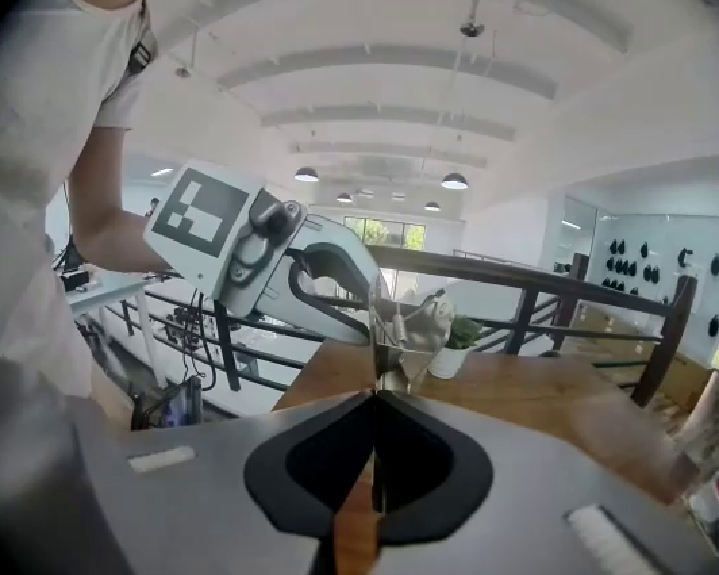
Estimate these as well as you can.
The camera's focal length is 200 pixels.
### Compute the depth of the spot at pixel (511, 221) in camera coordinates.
3.30 meters

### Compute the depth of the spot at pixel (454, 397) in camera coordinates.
0.40 meters

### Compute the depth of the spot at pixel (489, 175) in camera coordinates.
4.12 meters

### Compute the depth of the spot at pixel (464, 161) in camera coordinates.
4.15 meters

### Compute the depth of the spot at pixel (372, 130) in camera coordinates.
3.91 meters

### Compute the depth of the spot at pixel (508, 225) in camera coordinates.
3.40 meters

